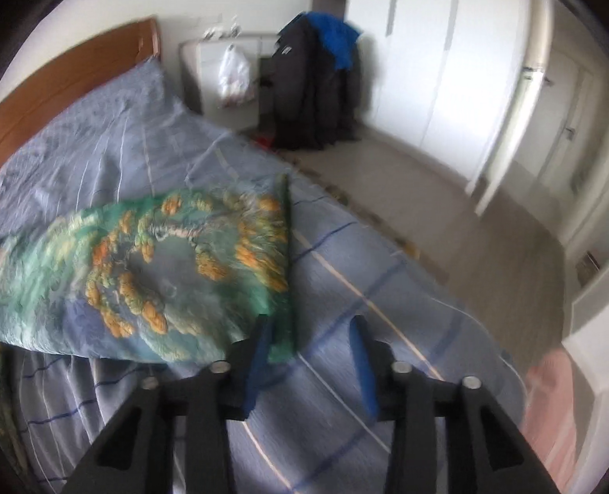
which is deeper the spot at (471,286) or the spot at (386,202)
The spot at (386,202)
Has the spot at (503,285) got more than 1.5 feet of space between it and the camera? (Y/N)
Y
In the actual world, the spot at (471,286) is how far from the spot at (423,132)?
Approximately 4.1 feet
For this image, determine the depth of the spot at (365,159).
Approximately 5.1 feet
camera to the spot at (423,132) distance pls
Approximately 5.0 feet
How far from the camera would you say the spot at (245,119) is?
Approximately 4.9 feet
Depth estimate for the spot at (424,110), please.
Approximately 4.7 feet
